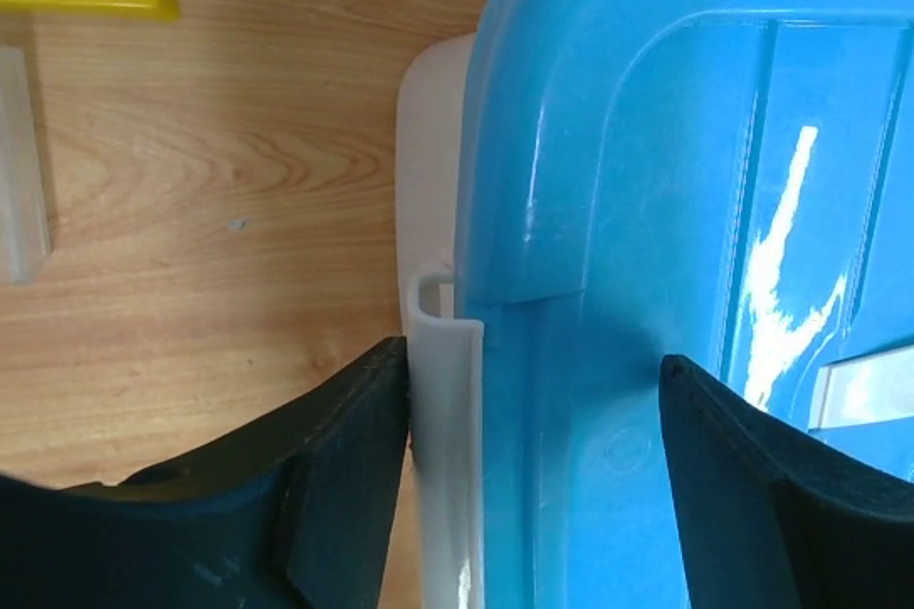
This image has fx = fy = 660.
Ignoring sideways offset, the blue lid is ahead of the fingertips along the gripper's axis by 3 cm.
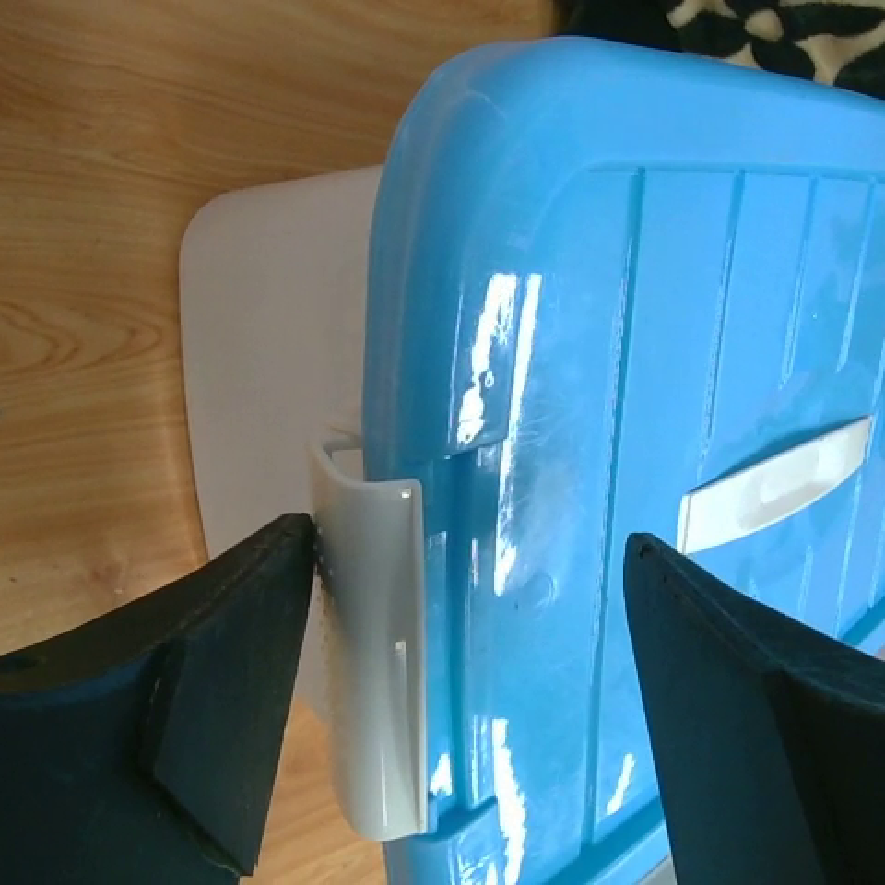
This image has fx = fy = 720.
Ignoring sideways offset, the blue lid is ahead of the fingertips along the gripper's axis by 6 cm.
